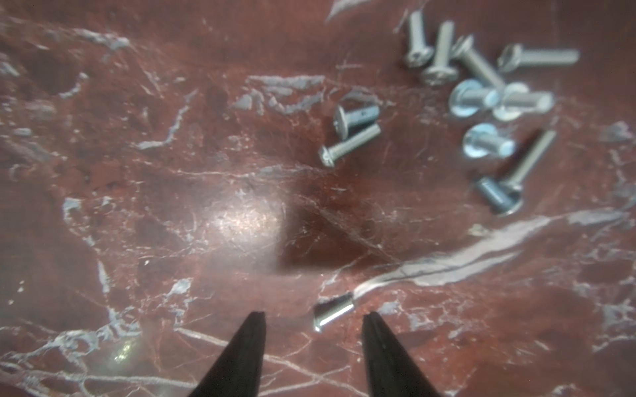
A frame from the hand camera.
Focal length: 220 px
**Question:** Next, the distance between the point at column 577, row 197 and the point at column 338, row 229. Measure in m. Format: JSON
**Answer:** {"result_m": 0.098}

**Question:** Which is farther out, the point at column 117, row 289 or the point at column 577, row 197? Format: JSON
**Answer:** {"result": "point at column 117, row 289"}

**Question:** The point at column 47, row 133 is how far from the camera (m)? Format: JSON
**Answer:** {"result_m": 0.097}

